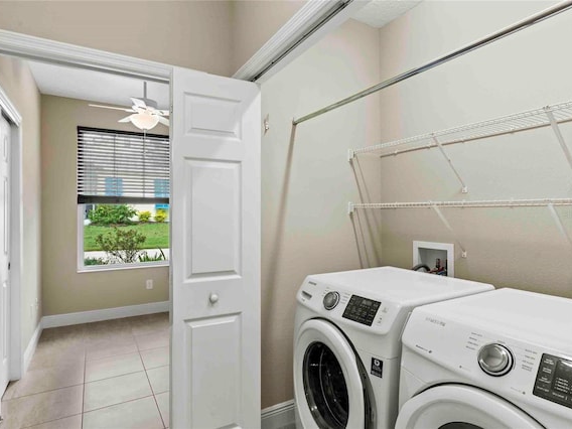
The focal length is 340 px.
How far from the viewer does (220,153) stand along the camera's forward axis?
1.77 meters

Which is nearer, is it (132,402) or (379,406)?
(379,406)

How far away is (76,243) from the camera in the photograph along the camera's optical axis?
13.3 feet

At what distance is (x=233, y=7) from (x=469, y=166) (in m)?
1.65

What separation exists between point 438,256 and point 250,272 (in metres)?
1.22

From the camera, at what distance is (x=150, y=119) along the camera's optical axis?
3210mm

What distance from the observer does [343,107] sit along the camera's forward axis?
2.41 meters

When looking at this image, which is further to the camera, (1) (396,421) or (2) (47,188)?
(2) (47,188)

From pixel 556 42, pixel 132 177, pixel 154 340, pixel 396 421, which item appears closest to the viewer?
pixel 396 421

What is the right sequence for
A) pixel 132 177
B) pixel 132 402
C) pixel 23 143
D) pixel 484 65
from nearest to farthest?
pixel 484 65, pixel 132 402, pixel 23 143, pixel 132 177

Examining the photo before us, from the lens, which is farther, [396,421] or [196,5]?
[196,5]

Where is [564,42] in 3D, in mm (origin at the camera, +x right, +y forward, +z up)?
(1280, 1606, 791)

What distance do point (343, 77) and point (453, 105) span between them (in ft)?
2.48

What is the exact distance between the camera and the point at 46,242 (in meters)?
3.88

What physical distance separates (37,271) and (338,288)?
345 cm

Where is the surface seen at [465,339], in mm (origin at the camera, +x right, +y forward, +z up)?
(563, 1085, -393)

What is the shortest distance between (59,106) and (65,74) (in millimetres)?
804

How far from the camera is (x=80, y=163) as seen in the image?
4.14m

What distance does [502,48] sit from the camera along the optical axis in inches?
72.8

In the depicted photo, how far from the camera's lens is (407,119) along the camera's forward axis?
2383mm

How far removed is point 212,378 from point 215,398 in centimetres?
11

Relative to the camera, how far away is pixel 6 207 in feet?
8.42

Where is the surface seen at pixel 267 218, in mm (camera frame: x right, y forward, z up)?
(-117, 2121, -21)
